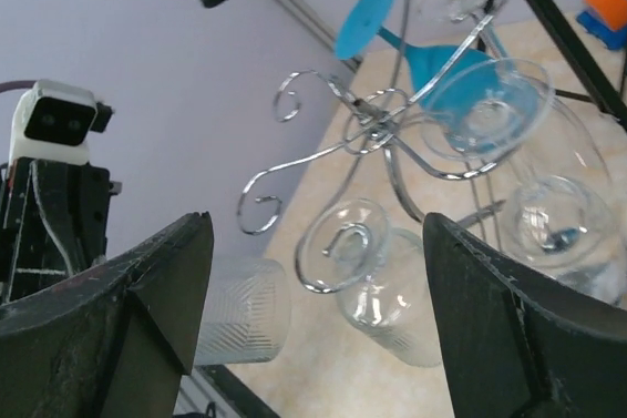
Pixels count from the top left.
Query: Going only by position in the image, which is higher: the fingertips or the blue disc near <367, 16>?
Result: The blue disc near <367, 16>.
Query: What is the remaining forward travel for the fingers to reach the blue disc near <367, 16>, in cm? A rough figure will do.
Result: 25 cm.
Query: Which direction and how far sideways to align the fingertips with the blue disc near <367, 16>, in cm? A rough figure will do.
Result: Right by 4 cm.
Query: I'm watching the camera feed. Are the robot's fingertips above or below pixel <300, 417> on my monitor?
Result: Above.
